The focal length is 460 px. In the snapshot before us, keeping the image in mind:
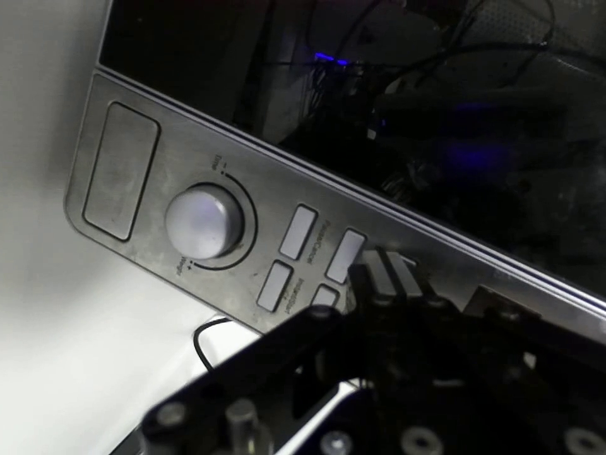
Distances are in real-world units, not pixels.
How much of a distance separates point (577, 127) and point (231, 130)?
12.6cm

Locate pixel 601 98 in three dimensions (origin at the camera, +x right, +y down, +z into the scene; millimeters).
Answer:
(95, -41, 147)

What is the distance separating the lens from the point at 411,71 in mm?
164

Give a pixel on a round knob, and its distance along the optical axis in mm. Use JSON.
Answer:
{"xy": [202, 220], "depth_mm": 191}

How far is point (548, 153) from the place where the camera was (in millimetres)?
155

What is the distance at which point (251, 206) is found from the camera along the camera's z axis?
0.195 meters

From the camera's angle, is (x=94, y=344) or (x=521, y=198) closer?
(x=521, y=198)

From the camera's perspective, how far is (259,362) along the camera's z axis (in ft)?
0.331

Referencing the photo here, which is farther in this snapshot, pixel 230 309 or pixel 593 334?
pixel 230 309

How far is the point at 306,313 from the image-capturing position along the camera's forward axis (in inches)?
4.76

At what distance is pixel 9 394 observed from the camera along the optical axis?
0.958 ft

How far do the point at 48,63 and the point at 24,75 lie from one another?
0.013 meters

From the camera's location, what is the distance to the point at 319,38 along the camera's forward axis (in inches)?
6.75

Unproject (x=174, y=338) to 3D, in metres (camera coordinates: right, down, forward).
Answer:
(-0.153, 0.133, 0.553)

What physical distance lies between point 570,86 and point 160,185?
163 millimetres

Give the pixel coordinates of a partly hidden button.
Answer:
(408, 260)

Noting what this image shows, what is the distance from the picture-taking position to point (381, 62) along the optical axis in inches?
6.55

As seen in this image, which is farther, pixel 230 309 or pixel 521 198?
pixel 230 309
